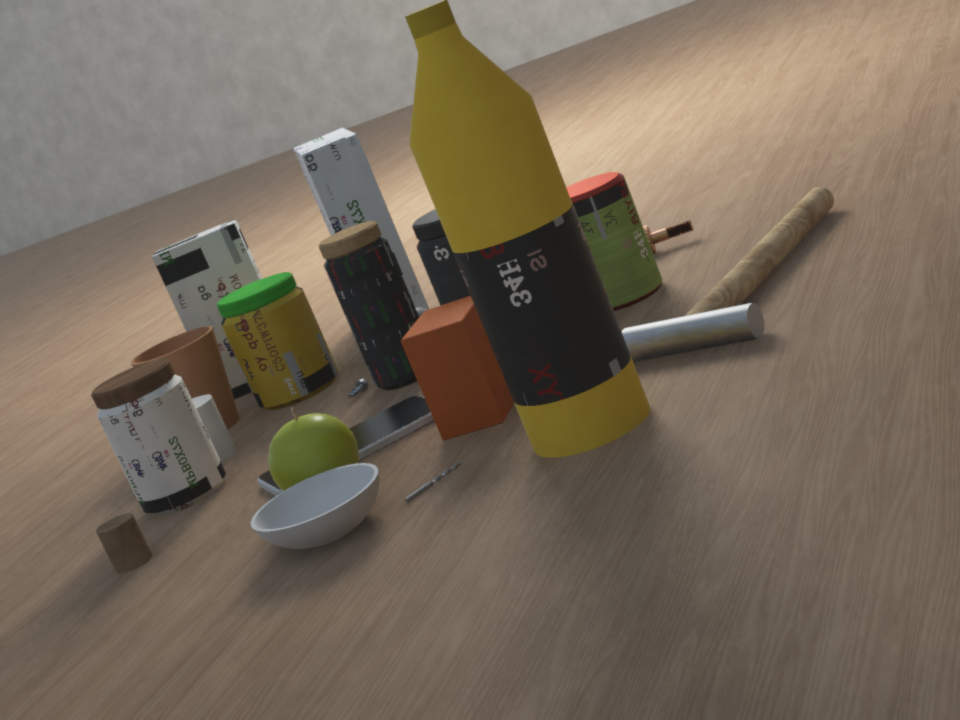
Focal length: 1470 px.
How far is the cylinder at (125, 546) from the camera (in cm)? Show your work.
Actual span ≈ 4.3 cm
Endpoints: (112, 518), (136, 567)
Span in the image = √((136 − 112)² + (567 − 518)²) = 55 px
Depth = focal length × actual span / span in the image = 1470 × 4.3 / 55 = 114.9 cm
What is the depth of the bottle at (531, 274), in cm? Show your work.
Actual span ≈ 31.2 cm
Endpoints: (425, 8), (600, 445)
Span in the image = √((600 − 425)² + (445 − 8)²) = 471 px
Depth = focal length × actual span / span in the image = 1470 × 31.2 / 471 = 97.4 cm
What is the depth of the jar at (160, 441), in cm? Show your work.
Actual span ≈ 12.7 cm
Endpoints: (127, 370), (190, 506)
Span in the image = √((190 − 127)² + (506 − 370)²) = 150 px
Depth = focal length × actual span / span in the image = 1470 × 12.7 / 150 = 124.5 cm
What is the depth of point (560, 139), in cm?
247.6
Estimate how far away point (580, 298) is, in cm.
98.0
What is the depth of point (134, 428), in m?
1.221
